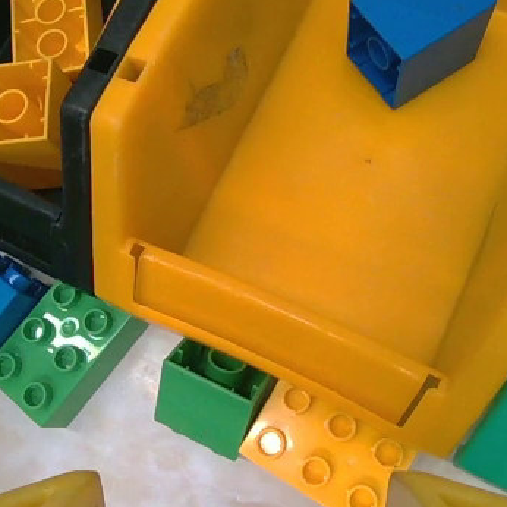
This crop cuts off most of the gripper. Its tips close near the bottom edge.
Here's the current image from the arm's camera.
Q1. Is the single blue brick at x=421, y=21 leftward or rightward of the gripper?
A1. Right.

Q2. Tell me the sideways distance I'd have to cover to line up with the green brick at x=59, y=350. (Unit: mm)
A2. Left 63 millimeters.

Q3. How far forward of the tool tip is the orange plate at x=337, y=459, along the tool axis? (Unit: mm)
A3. About 67 millimeters.

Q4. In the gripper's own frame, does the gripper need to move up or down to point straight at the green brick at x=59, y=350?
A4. Down.

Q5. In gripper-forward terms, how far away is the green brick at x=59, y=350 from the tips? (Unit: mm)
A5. About 99 millimeters.

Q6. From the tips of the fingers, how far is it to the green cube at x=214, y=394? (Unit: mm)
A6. About 85 millimeters.

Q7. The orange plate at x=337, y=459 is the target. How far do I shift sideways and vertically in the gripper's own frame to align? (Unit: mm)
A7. Right 29 millimeters, down 54 millimeters.

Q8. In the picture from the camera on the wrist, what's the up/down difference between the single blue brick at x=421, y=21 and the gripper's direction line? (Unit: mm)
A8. Up 68 millimeters.

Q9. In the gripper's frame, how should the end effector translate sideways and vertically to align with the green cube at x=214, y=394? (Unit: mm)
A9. Left 9 millimeters, down 36 millimeters.

